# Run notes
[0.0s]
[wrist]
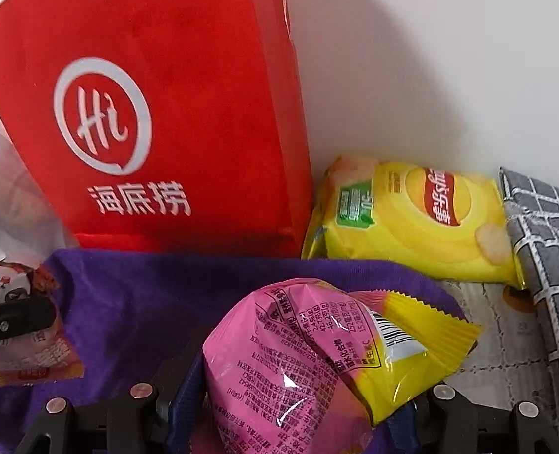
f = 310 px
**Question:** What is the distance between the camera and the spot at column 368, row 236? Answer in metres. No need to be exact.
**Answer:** 0.21m

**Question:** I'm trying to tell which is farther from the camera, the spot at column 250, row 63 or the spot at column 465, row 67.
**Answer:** The spot at column 465, row 67

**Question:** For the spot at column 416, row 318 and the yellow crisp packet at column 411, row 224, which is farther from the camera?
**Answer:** The yellow crisp packet at column 411, row 224

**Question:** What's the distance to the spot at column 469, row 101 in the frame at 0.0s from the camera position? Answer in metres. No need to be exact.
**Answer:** 0.23m

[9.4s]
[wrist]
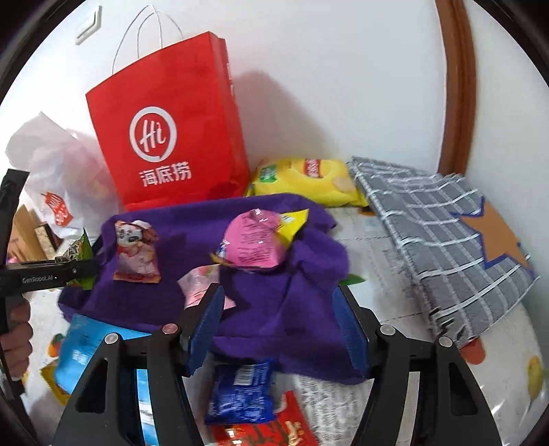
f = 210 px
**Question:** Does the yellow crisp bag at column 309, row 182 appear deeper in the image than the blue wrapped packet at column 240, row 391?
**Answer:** Yes

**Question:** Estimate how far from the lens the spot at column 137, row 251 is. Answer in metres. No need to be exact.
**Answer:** 0.22m

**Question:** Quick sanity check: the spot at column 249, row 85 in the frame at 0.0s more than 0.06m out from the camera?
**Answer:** Yes

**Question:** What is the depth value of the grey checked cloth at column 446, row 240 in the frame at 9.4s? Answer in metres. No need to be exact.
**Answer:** 0.21m

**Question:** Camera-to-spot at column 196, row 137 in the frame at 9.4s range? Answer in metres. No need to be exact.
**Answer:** 0.24m

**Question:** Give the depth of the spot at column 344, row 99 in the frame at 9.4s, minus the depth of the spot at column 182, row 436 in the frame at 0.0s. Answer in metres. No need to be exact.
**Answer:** 0.26m

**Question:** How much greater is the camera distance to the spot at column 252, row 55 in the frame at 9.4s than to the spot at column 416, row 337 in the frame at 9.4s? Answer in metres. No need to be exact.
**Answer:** 0.12m

